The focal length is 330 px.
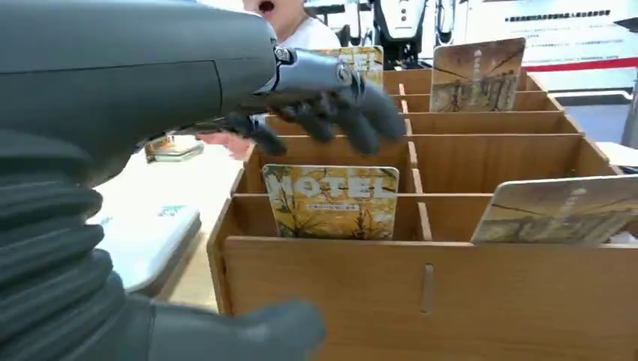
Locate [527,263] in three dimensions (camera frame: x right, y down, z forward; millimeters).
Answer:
(90, 35, 140)

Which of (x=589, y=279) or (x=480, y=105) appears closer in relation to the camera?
(x=589, y=279)

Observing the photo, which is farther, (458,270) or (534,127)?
(534,127)

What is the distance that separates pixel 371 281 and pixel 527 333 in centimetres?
7.7

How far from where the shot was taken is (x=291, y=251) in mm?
152

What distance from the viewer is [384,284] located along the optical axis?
0.152 meters

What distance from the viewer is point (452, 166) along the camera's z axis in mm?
206

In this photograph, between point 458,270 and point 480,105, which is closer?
point 458,270

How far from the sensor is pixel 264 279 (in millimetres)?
160

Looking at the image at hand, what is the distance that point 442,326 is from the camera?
15.6 cm

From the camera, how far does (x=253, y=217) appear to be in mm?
179

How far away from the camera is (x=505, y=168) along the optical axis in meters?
0.203

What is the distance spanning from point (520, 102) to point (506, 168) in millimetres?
63

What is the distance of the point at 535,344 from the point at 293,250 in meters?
0.124

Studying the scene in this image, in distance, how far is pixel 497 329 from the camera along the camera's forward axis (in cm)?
15.3

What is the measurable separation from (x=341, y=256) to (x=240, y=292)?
57 millimetres

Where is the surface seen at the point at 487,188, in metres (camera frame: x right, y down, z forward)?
(0.109, 0.004, 0.209)

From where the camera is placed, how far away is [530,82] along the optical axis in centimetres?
24.7

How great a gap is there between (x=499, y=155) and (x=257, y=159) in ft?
0.504

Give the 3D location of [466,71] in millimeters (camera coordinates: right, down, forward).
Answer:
(96, -72, 210)

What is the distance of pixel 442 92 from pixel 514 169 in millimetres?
67
